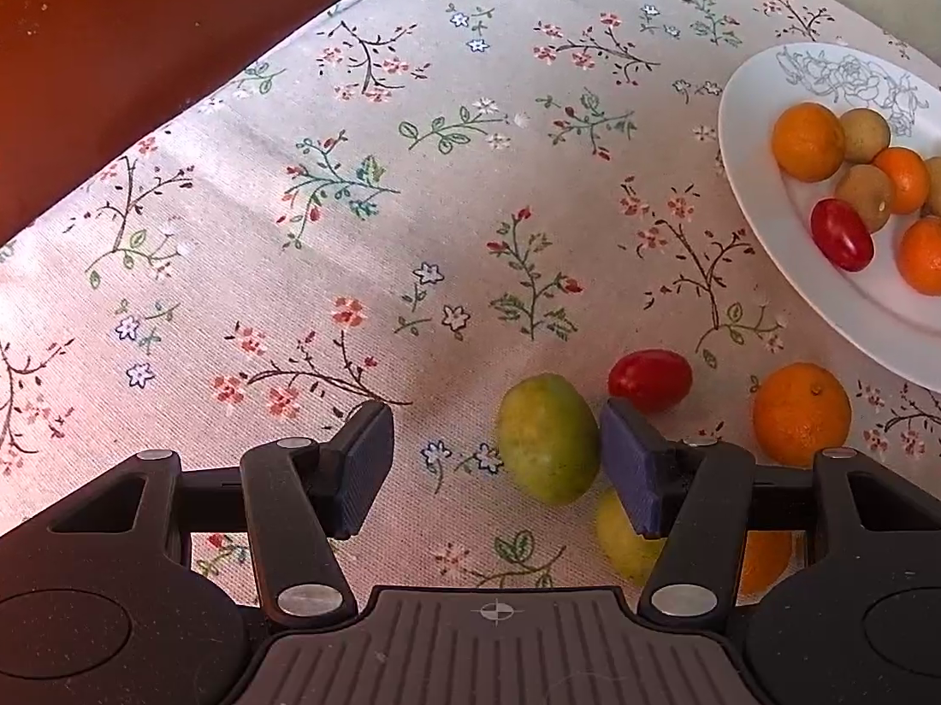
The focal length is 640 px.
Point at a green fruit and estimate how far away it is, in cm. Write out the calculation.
Location: (547, 427)
Opposite edges: (529, 377), (569, 502)
Apparent size = sqrt((569 - 529)^2 + (502 - 377)^2) = 131 px
True size: about 3.5 cm
Depth = focal length * true size / apparent size = 640 * 3.5 / 131 = 17.1 cm
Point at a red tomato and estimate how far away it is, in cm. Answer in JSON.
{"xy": [652, 378], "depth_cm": 18.5}
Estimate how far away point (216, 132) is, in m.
0.23
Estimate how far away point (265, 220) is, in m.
0.22
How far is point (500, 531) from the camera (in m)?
0.17
